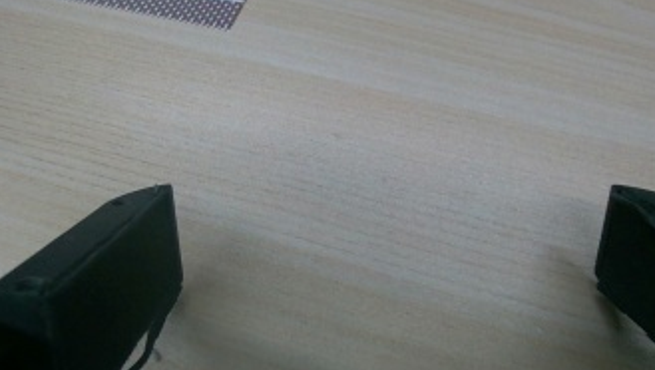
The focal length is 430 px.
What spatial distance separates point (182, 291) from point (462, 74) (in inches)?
3.72

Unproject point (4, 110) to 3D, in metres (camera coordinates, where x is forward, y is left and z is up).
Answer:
(0.127, 0.092, 0.021)

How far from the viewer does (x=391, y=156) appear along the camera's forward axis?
0.371ft

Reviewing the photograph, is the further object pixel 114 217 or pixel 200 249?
pixel 200 249

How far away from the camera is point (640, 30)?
0.417 ft

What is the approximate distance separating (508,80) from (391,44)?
0.119ft

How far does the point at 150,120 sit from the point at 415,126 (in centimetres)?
7.3

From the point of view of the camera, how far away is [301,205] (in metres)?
0.108

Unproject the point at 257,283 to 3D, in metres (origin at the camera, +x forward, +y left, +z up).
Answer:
(0.101, 0.016, -0.022)

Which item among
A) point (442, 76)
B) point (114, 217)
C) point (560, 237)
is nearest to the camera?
point (114, 217)

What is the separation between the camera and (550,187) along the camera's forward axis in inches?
4.19

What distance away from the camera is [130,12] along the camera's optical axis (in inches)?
5.59

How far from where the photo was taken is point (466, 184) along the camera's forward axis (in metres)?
0.108

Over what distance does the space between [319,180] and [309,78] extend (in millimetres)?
33

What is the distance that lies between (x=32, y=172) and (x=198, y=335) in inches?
2.55

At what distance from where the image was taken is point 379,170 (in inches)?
4.39

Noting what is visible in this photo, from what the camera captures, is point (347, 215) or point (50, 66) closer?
point (347, 215)

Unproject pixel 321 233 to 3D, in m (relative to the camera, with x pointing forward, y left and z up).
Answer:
(0.105, 0.001, -0.012)

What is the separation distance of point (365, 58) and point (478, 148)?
1.70 inches

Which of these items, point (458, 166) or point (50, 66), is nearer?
point (458, 166)

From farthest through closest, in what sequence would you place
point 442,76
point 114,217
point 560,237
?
point 442,76 → point 560,237 → point 114,217

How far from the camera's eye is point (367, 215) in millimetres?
106

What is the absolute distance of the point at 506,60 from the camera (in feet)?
0.409
